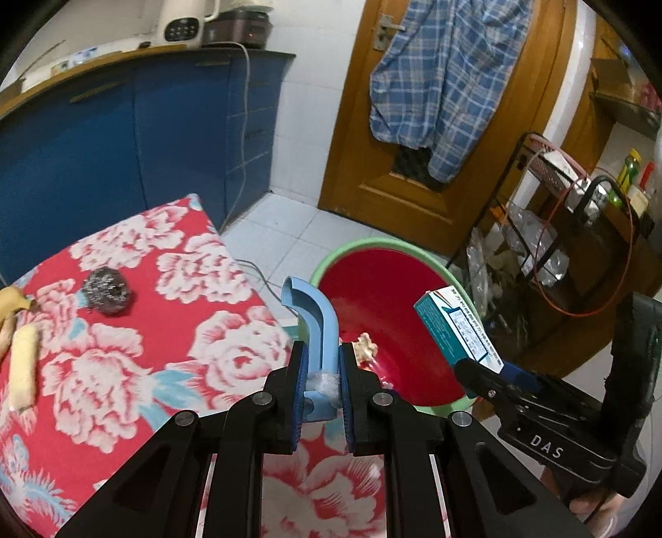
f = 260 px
The camera sees the spot at pixel column 243, row 230 at a depth of 1.110m.
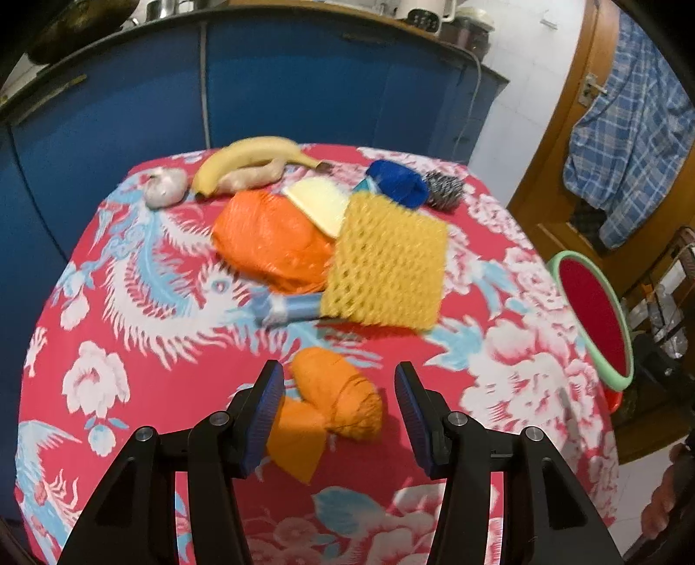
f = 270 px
The camera sees the spot at pixel column 509, row 292 at a depth of 0.222m.
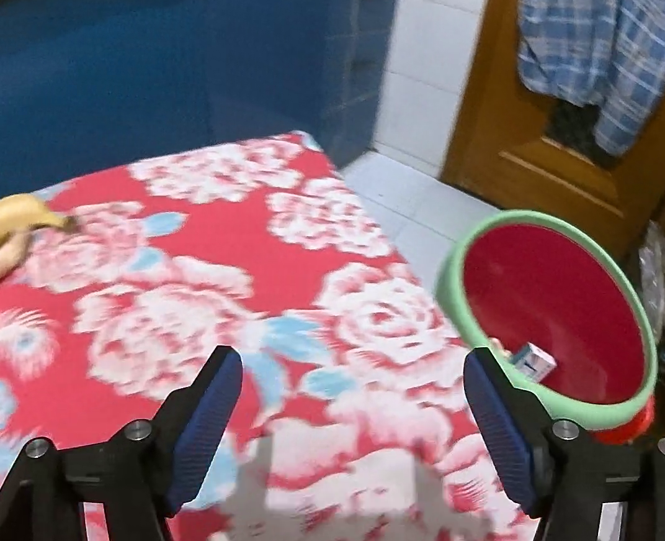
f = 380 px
The camera sees the spot at pixel column 304, row 386 at a depth of 0.219m.
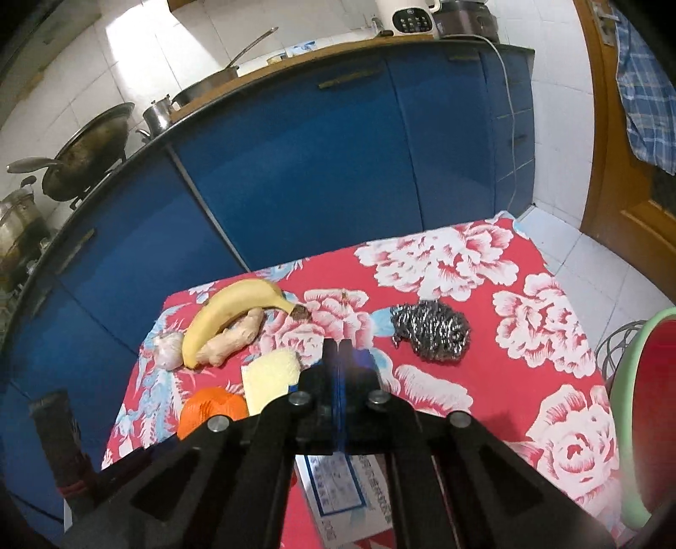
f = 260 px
The camera sees the spot at pixel column 557, row 236 at a depth of 0.821m.
